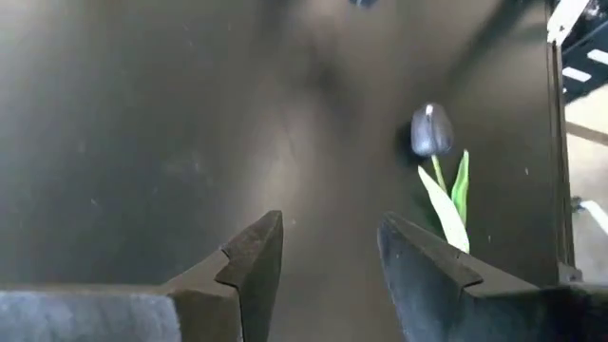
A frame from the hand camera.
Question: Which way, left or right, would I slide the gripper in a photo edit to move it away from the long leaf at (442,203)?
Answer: left

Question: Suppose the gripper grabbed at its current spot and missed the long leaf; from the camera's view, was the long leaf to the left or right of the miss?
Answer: right

